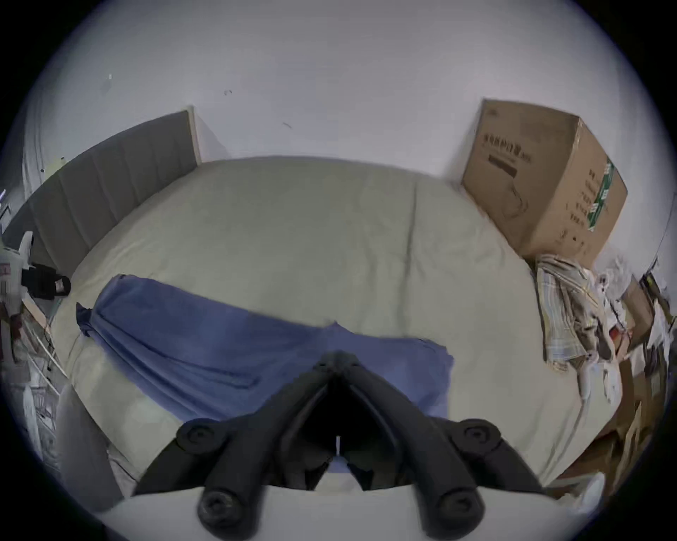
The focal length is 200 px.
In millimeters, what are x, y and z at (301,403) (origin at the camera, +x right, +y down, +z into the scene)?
(-14, 50, 64)

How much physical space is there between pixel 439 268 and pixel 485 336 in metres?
0.161

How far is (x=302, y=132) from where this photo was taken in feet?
2.674

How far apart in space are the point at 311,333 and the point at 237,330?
0.101 meters

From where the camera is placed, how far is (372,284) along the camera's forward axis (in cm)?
32.6

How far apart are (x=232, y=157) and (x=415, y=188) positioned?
97.7cm

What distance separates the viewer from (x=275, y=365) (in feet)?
0.690

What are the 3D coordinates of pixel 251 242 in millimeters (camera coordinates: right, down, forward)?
(-175, -57, 378)

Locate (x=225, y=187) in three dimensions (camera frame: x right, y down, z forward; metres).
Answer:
(-0.387, -0.286, 0.579)

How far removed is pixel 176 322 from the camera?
0.231 m

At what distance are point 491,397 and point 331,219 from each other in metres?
0.464

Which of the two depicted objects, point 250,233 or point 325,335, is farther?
point 250,233

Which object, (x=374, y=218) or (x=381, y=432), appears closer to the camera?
(x=381, y=432)

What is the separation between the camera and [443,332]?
26.9 centimetres

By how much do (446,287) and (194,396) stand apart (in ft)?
1.379

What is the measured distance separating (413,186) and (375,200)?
0.838 feet

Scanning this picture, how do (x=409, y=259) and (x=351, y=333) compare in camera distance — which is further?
(x=409, y=259)

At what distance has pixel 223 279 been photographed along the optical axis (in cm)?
30.6

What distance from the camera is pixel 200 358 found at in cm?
20.0

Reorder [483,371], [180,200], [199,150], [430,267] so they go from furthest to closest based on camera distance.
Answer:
1. [199,150]
2. [180,200]
3. [430,267]
4. [483,371]

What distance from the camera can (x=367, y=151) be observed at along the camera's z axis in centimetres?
85.7

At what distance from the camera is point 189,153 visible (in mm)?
781

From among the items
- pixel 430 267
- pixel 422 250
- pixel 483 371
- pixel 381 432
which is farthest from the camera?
pixel 422 250
